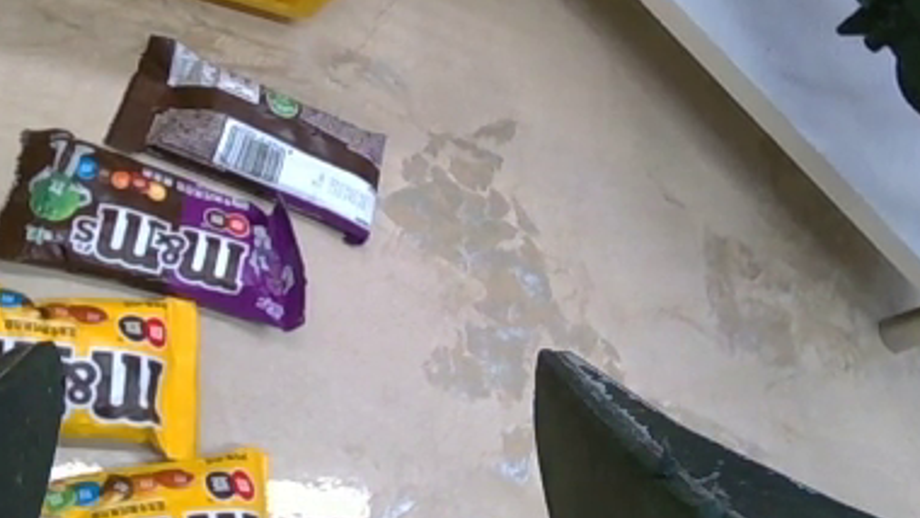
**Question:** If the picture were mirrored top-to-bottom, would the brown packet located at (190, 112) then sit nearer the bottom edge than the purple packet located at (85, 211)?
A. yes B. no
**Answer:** A. yes

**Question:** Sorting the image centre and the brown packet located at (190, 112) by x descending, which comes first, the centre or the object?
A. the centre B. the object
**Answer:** A. the centre

